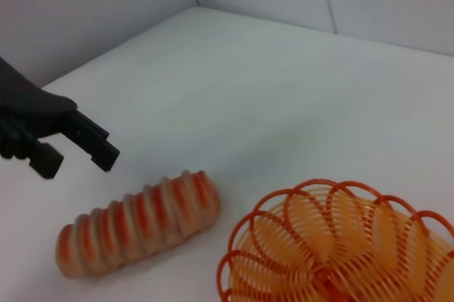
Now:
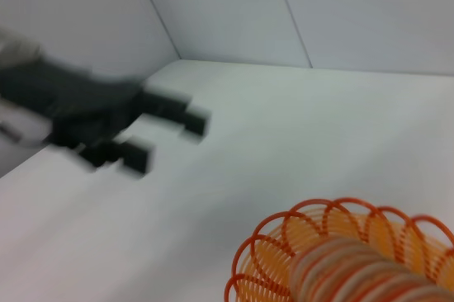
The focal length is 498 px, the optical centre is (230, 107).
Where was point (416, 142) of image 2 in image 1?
[432, 127]
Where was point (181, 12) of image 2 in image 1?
out of view
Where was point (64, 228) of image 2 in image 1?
[66, 169]
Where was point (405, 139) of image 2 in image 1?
[421, 122]
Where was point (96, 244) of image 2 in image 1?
[96, 190]
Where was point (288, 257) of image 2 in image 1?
[287, 234]
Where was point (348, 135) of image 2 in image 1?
[362, 111]
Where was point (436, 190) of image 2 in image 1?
[447, 181]
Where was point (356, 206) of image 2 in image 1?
[361, 187]
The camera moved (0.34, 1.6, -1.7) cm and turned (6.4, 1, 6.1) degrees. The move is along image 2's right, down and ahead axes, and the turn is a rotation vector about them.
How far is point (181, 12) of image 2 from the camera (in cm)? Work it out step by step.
Match in image 1: out of view, so can't triangulate
Depth by eye ≈ 91.9 cm
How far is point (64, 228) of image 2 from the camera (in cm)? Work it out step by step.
Match in image 1: (66, 169)
Lens distortion: small
Corrected for the turn = (66, 169) rotated by (-6.4, -1, -6.1) degrees = (63, 245)
Disparity in y = 245 − 228 = 17 px
Pixels from centre = 245 − 107 = 138 px
Depth = (focal length × move down − pixels from centre × move ahead) ÷ disparity = (498 × 1.6 − 138 × (-1.7)) ÷ 17 = (796.8 − (-234.6)) ÷ 17 = 1031.4 ÷ 17 = 60.7 cm
